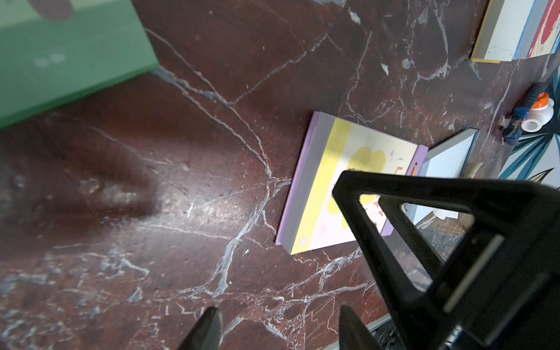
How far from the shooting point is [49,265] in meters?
0.094

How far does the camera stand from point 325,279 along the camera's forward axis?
0.245 meters

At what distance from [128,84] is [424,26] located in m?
0.211

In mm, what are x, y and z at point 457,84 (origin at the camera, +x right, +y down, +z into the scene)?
(193, -92, 265)

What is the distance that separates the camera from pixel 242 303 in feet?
0.578

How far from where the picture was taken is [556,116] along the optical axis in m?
0.602

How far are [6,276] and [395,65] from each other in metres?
0.242

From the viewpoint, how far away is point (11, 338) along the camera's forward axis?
0.095m

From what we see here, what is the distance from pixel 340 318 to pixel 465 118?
13.38 inches

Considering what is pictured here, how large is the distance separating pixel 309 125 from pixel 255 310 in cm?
14.1

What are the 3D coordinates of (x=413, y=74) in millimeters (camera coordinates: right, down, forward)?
(112, -79, 205)

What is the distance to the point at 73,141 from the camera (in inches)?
3.38

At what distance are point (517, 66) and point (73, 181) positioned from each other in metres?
0.545

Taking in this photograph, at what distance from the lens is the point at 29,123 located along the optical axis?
0.077 metres

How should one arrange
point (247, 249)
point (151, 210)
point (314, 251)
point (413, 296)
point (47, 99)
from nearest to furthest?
point (47, 99)
point (413, 296)
point (151, 210)
point (247, 249)
point (314, 251)

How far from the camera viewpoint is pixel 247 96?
12.1 centimetres

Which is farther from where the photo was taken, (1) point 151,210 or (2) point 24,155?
(1) point 151,210

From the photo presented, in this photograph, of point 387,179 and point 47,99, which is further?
point 387,179

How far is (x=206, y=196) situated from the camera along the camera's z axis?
127mm

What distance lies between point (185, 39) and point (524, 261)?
0.430 ft

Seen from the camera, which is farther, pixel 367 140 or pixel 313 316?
pixel 313 316

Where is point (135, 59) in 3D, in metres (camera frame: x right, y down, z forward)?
(-0.046, -0.034, 0.076)

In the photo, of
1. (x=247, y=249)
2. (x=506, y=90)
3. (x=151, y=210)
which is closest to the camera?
(x=151, y=210)
